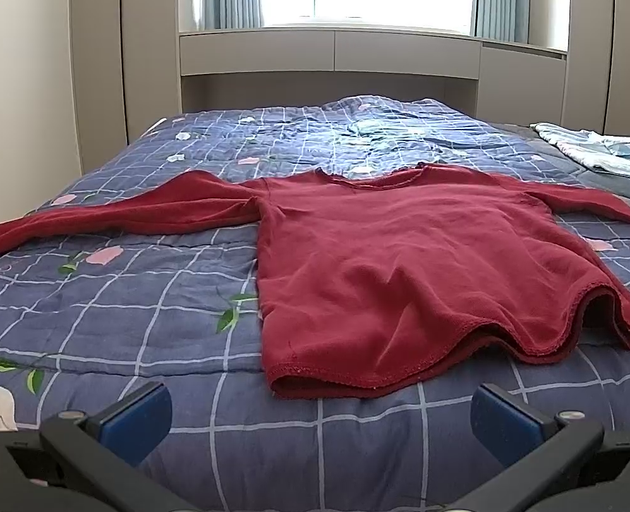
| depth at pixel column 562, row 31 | 196.3 centimetres |
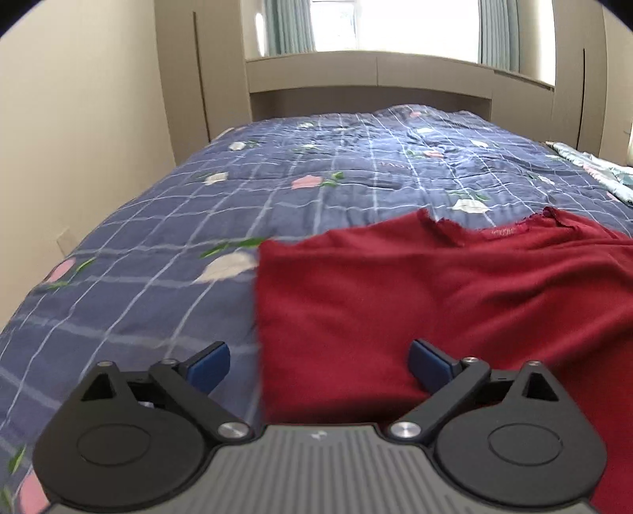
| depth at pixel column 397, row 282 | 19.9 centimetres |
